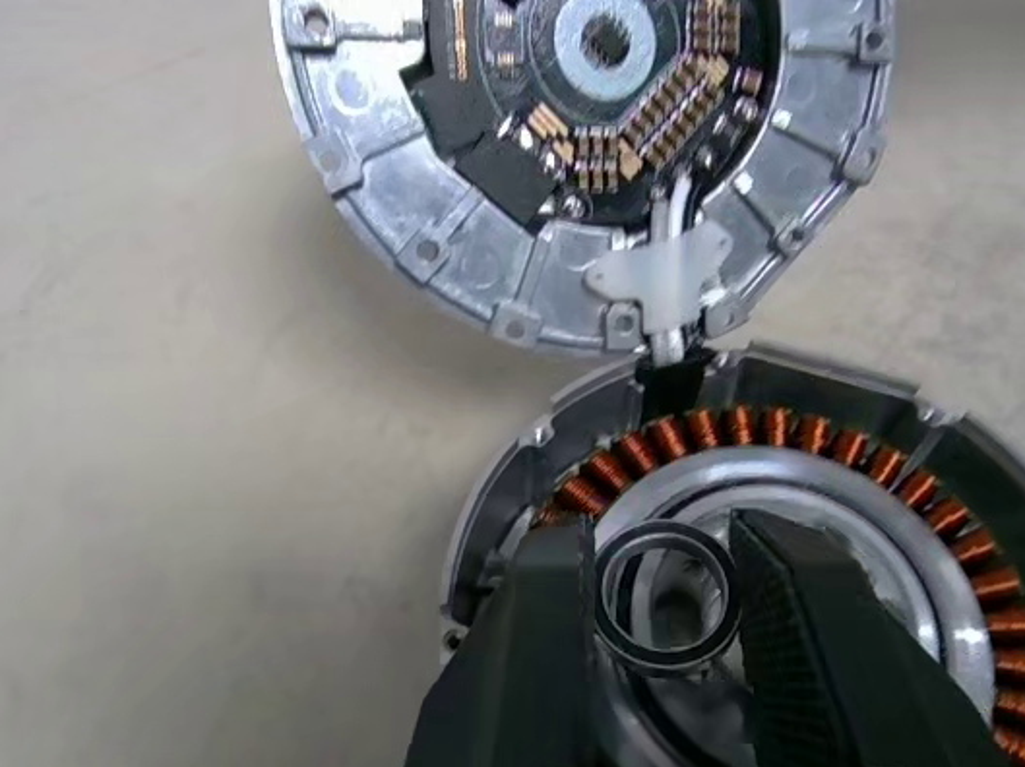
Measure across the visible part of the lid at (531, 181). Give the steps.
True span ≈ 8.1 cm
Edge pixels: (324, 181), (867, 181)
Apparent span = 867 - 324 = 543 px
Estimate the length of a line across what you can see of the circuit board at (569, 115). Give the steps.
True span ≈ 5.1 cm
Edge pixels: (423, 115), (760, 115)
Apparent span = 760 - 423 = 337 px
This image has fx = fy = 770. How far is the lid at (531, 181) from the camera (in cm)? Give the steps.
Distance = focal length · true span / apparent span = 770 · 8.1 / 543 = 11.5 cm
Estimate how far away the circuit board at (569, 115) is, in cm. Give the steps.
Distance = focal length · true span / apparent span = 770 · 5.1 / 337 = 11.7 cm
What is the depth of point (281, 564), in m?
0.13
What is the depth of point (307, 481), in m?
0.14
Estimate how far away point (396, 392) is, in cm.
14.9
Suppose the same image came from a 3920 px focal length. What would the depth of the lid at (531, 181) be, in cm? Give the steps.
Distance = focal length · true span / apparent span = 3920 · 8.1 / 543 = 58.5 cm
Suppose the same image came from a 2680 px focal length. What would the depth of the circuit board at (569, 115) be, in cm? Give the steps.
Distance = focal length · true span / apparent span = 2680 · 5.1 / 337 = 40.6 cm
